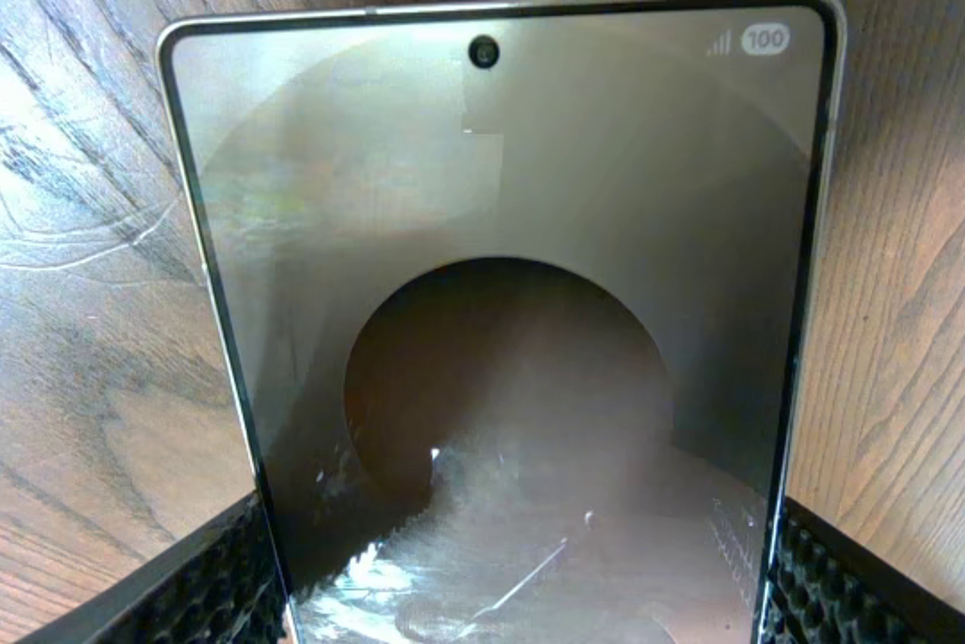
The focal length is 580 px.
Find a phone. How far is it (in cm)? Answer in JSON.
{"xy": [506, 185], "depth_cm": 7.1}
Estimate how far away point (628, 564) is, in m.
0.087
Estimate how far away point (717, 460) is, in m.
0.081
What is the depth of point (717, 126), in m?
0.068
